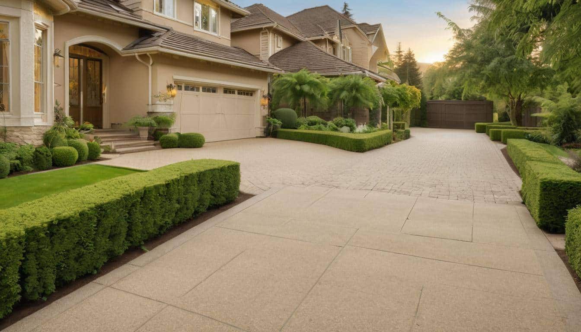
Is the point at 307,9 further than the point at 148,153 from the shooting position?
Yes

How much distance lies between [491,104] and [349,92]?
71.7 feet

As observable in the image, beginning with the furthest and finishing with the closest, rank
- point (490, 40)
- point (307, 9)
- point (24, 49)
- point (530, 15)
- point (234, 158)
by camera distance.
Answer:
point (307, 9) > point (490, 40) > point (234, 158) > point (24, 49) > point (530, 15)

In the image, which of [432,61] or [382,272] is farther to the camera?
[432,61]

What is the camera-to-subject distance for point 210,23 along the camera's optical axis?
17.9 m

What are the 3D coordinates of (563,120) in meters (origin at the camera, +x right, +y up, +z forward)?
(10.92, 1.82, 15.23)

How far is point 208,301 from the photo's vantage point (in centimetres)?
315

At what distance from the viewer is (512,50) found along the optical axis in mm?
20906

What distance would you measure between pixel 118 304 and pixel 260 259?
55.7 inches

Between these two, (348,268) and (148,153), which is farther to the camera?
(148,153)

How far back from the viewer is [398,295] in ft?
10.6

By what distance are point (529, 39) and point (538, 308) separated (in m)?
5.13

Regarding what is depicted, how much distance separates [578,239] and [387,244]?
180 centimetres

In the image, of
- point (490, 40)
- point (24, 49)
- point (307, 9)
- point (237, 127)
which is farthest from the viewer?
point (307, 9)

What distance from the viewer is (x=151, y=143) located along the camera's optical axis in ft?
43.5

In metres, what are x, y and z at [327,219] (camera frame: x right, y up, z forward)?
(0.52, -0.76, 5.39)

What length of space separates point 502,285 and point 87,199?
13.2 feet

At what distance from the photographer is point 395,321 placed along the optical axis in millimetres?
2844

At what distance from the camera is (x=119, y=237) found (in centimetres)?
397

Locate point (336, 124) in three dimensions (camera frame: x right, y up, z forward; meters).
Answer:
(2.34, 2.10, 19.22)

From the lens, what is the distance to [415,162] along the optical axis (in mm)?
11766

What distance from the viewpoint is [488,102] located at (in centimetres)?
3459

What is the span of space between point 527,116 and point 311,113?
18.5 metres
